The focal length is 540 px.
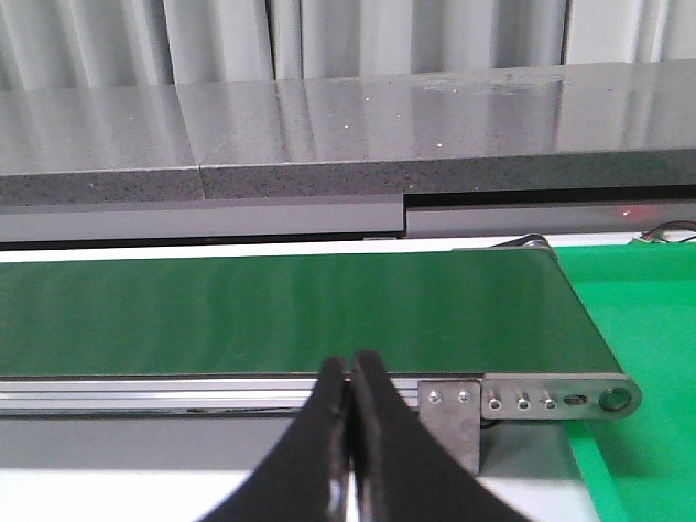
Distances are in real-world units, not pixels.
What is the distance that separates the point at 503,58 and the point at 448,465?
120.4cm

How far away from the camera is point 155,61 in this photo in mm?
1173

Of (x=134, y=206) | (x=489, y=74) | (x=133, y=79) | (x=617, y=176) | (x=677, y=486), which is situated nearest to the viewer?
(x=677, y=486)

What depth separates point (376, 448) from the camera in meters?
0.079

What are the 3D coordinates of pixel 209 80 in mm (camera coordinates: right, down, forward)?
(-311, -405, 1217)

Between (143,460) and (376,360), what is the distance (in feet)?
0.969

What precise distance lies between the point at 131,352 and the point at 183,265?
112 mm

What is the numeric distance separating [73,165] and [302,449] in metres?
0.644

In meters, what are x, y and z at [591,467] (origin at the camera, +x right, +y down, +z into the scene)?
(0.127, 0.107, 0.288)

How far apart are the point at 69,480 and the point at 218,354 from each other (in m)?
0.122

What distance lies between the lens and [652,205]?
58.9 centimetres

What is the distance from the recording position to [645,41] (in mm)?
1090

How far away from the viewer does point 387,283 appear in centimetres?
38.8

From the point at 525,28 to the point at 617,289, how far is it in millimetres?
829

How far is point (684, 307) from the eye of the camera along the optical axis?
456mm

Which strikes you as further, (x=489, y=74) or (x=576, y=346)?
(x=489, y=74)

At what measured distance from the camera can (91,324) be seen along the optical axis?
1.192 feet

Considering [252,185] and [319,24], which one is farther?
[319,24]

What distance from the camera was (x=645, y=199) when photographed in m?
0.594

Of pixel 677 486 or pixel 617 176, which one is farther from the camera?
pixel 617 176

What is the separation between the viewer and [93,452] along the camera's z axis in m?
0.358

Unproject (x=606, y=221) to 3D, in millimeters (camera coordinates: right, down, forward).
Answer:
(284, -43, 601)

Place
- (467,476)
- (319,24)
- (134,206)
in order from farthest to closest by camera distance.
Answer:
(319,24)
(134,206)
(467,476)
